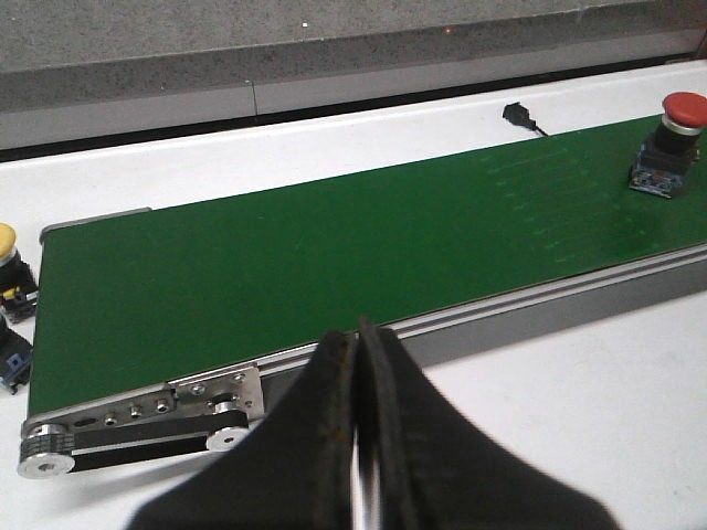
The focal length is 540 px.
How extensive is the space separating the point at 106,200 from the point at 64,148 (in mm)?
99

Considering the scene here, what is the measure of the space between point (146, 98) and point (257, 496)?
0.556m

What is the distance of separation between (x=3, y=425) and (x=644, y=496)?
0.426 meters

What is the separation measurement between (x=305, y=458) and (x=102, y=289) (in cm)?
33.6

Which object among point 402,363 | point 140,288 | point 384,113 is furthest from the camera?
point 384,113

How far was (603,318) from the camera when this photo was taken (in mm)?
441

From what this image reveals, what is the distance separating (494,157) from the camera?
46.6 cm

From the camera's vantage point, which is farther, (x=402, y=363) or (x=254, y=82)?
(x=254, y=82)

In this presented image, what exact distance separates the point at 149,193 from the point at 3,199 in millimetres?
134

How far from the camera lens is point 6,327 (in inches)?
14.41

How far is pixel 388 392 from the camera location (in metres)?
0.088

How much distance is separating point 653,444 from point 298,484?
0.388 meters

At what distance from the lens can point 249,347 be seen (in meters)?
0.336

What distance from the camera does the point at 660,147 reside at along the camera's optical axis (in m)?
0.419

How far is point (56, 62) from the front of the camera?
0.501 metres

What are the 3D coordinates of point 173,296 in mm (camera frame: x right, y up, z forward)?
(-120, -37, 361)

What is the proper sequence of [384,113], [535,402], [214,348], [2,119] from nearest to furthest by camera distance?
[214,348]
[535,402]
[2,119]
[384,113]

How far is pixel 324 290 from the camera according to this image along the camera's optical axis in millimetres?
367

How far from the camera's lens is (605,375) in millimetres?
406

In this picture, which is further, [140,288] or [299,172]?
[299,172]

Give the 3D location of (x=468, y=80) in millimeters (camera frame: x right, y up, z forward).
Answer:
(136, 191, 648)

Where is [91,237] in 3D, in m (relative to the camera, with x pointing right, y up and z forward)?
(-0.190, 0.002, 0.394)

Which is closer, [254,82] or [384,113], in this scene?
[254,82]
